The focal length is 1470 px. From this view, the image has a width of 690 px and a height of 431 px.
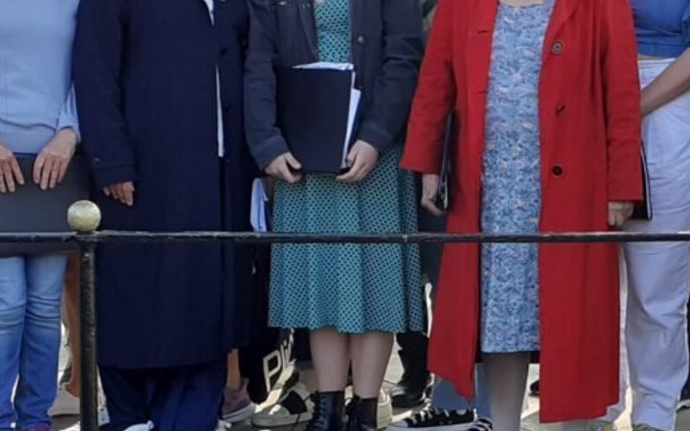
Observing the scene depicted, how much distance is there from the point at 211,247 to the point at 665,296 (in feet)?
4.79

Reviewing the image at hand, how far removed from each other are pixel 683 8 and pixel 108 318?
2089 mm

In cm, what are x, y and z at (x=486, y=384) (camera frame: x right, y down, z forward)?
(46, 55, 478)

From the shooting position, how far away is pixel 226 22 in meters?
4.86

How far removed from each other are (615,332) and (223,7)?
1.67 m

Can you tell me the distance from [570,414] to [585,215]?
59cm

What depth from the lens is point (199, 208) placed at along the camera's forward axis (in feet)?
15.7

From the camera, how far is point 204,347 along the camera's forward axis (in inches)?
190

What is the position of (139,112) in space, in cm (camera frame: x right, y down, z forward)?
(-66, -33, 478)

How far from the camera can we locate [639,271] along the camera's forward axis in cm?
455

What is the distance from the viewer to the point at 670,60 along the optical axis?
4.56m

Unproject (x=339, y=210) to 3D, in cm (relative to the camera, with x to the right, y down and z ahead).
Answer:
(-2, -2, 475)

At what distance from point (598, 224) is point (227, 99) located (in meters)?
1.30

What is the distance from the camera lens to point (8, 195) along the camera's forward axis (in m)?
4.73

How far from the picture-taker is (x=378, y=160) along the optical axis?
4.76 metres

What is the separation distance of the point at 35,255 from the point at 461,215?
140 cm

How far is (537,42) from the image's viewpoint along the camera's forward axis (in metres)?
4.36

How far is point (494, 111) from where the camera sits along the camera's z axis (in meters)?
4.40
